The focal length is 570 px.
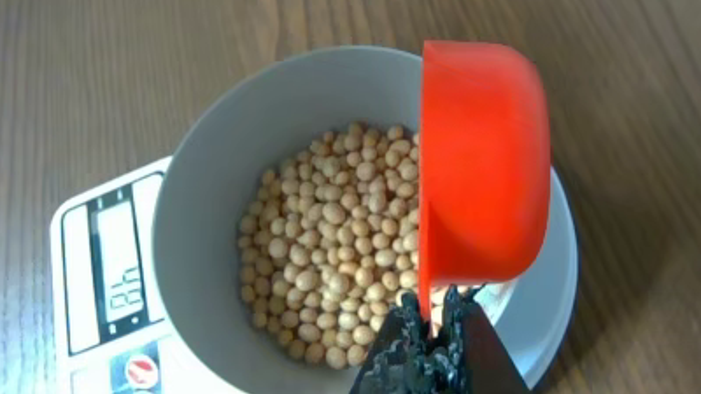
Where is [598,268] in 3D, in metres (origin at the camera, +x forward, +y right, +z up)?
(0.237, 0.107, -0.031)

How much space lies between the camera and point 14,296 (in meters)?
0.290

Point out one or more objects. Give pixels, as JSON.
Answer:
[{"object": "red scoop", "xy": [481, 161]}]

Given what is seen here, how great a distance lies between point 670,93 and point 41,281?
314 mm

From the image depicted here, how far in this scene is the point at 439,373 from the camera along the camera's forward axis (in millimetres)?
78

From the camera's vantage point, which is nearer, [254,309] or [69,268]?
[254,309]

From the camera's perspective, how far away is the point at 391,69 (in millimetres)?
202

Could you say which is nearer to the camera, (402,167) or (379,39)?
(402,167)

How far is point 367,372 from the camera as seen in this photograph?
0.081m

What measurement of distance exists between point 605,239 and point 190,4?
0.260 meters

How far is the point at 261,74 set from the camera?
0.203m

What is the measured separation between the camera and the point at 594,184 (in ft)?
0.817

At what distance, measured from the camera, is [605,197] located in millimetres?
246

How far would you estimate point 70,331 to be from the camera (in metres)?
0.261

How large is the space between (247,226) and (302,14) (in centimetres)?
14.5

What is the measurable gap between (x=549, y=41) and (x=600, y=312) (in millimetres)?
138

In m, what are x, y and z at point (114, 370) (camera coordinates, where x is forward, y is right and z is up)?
(0.249, -0.094, -0.069)

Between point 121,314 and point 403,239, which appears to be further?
point 121,314
